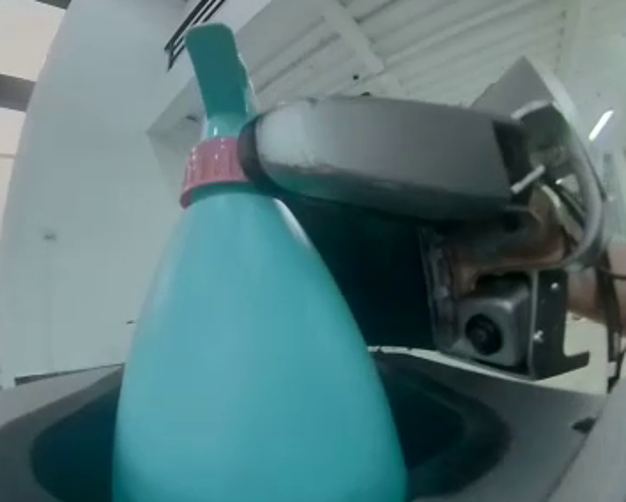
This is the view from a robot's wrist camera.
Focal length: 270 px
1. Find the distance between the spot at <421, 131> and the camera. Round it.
0.06 m
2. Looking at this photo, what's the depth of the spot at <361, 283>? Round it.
0.11 m
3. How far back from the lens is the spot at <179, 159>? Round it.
2.04 m
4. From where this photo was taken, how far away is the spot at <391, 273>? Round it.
0.11 m
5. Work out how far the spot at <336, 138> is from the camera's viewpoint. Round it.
0.06 m
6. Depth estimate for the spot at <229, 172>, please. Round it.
0.08 m
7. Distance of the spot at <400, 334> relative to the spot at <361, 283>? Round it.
0.03 m
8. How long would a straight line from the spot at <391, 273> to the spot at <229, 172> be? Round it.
0.07 m
